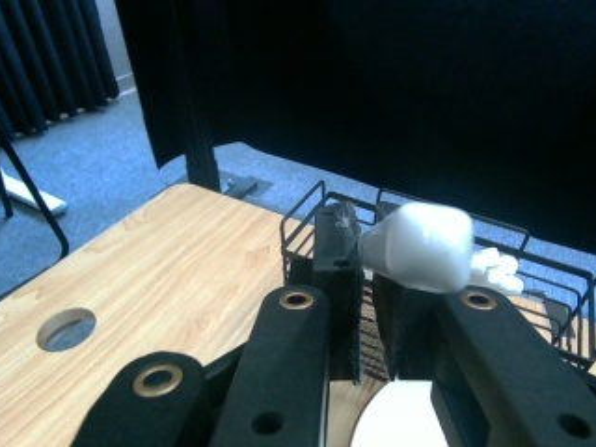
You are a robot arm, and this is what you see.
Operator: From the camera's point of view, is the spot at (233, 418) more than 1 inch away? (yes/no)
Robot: Yes.
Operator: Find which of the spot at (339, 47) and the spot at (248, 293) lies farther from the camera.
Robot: spot at (339, 47)
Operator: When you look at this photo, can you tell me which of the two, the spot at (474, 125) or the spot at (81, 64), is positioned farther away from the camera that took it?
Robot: spot at (81, 64)
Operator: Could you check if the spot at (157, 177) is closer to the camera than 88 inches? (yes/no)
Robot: Yes.
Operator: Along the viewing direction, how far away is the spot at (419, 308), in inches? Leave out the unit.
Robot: 2.9
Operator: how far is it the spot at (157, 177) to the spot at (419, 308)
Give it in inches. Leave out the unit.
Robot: 69.3
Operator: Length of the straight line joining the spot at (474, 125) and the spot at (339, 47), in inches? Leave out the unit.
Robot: 17.7
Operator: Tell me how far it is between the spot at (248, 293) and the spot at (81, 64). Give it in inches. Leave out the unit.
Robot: 82.8
